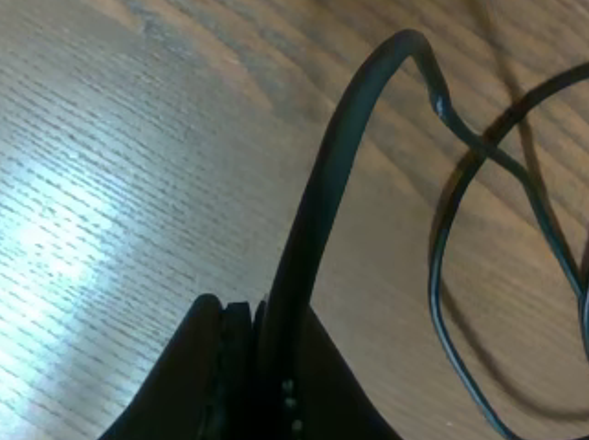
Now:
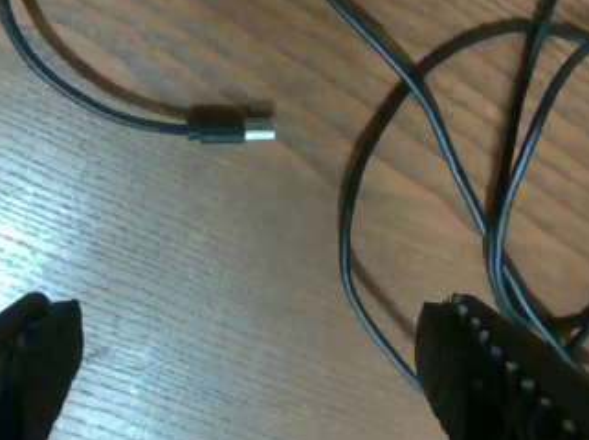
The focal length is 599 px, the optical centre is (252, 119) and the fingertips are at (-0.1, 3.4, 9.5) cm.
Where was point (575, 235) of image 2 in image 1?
out of view
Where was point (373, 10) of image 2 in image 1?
[493, 30]
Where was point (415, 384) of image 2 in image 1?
[496, 426]
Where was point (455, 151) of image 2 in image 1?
[561, 185]
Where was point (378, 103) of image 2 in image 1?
[486, 126]
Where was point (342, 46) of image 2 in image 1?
[456, 64]
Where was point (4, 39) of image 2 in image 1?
[127, 22]
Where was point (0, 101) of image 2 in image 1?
[115, 82]
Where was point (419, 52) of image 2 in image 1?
[535, 78]
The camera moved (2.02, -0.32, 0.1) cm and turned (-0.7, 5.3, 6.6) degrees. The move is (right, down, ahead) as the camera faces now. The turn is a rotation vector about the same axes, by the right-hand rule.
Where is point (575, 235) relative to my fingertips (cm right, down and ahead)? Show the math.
In image 1: out of view, so can't triangulate
Depth by eye ≈ 28.2 cm
Right of the camera ≈ 15.4 cm
Down from the camera ≈ 5.5 cm
Offset = (right, down, depth) - fingertips = (15.4, 5.5, 28.2) - (-0.1, 3.4, 9.5) = (15.5, 2.1, 18.7) cm
Would closing now pinch that exact spot? no
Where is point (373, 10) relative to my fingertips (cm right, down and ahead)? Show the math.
In image 1: (493, 30)
Lens distortion: small
With the camera's turn undone = (493, 30) rotated by (0.7, -5.3, -6.6) degrees = (420, 2)
Parallax in x = 420 - 373 = 47 px
Pixels from centre = 420 - 252 = 168 px
Depth = (focal length · move right - pixels from centre · move ahead) / parallax = (599 · 2.02 - 168 · 0.1) / 47 = (1209.98 - 16.8) / 47 = 1193.18 / 47 = 25.4 cm
Right of the camera = (x - centre x) · depth / focal length = (373 - 252) · 25.4 / 599 = 5.1 cm
Down from the camera = (y - centre y) · depth / focal length = (10 - 119) · 25.4 / 599 = -4.6 cm
Offset = (right, down, depth) - fingertips = (5.1, -4.6, 25.4) - (-0.1, 3.4, 9.5) = (5.2, -8.0, 15.9) cm
Would closing now pinch that exact spot? no
